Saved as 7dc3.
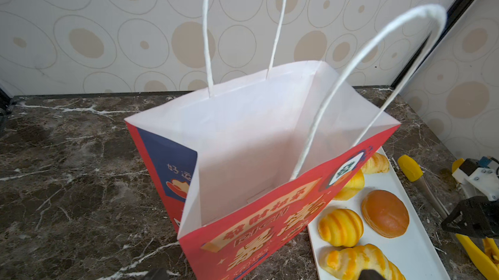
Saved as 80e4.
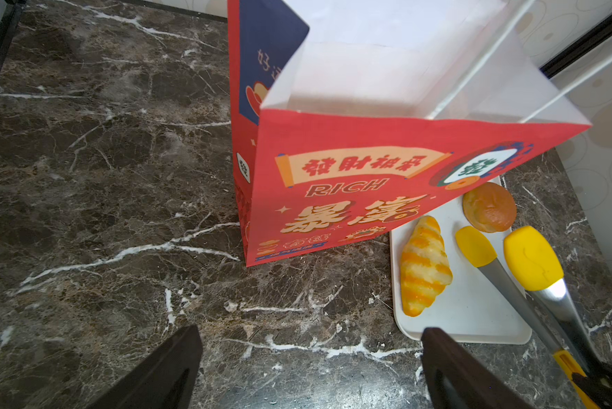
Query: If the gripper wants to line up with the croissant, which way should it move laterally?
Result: Right.
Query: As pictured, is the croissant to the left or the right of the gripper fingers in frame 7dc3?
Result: Right.
